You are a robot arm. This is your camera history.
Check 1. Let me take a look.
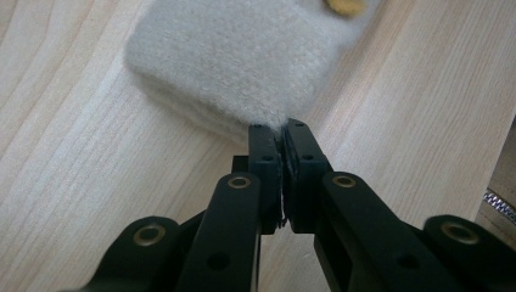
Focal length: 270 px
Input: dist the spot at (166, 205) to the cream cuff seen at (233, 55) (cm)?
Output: 7.3 cm.
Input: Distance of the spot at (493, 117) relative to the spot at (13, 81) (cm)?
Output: 24.7 cm.
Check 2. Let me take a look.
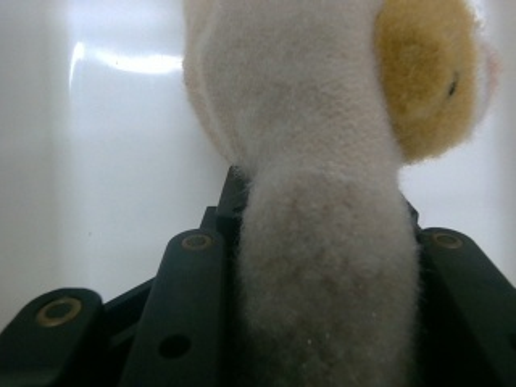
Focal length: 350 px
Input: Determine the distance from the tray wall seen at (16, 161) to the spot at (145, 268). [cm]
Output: 6.5 cm.
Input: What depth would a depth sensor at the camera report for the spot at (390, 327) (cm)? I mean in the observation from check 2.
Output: 6.1 cm.
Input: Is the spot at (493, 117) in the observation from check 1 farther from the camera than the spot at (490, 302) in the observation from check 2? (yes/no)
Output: Yes.
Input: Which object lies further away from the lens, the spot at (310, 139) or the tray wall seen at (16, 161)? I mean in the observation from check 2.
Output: The tray wall seen at (16, 161).
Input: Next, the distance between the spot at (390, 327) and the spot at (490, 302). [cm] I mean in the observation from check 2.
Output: 1.8 cm.
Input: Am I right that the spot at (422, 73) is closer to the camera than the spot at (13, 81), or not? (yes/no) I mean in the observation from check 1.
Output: No.
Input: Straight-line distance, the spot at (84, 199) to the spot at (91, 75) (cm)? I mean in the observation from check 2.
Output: 5.0 cm.
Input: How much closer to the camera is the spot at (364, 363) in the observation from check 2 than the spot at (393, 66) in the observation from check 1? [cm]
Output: 8.5 cm.
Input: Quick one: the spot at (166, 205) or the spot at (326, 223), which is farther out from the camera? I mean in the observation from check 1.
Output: The spot at (166, 205).
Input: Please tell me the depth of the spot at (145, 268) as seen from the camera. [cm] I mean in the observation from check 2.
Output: 14.9 cm.
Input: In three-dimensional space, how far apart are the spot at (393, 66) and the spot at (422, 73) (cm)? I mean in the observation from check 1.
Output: 1.8 cm.
